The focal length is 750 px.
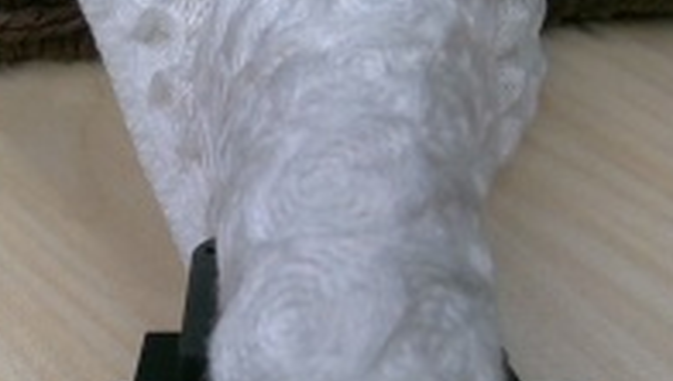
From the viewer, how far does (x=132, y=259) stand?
0.454ft

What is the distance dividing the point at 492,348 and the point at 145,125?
0.061 m

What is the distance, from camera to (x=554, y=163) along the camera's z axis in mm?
156

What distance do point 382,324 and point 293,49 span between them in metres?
0.033

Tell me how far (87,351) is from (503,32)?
0.086m

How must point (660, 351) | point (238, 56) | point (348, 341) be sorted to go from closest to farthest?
1. point (348, 341)
2. point (238, 56)
3. point (660, 351)

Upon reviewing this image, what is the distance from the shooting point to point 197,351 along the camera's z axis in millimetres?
84

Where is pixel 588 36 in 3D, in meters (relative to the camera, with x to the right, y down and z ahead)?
(0.054, -0.033, 0.174)

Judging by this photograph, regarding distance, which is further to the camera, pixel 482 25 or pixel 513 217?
pixel 513 217

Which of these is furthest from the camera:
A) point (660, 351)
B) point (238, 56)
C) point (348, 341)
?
point (660, 351)

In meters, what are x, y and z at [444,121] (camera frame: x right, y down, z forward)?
(0.011, -0.007, 0.081)

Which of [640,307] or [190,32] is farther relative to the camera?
[640,307]

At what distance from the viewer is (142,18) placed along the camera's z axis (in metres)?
0.103

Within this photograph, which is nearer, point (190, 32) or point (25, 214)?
point (190, 32)

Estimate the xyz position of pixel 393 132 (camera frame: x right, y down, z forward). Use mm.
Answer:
(5, -6, 78)

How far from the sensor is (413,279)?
7.0 centimetres

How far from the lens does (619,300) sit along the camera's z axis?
142 mm

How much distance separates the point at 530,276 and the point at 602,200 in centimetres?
2.3

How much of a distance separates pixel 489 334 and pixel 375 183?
0.018m

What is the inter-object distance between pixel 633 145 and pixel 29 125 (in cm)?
12.4

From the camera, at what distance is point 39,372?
125mm

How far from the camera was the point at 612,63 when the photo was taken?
0.171 metres

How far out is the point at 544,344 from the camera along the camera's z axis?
0.446 feet
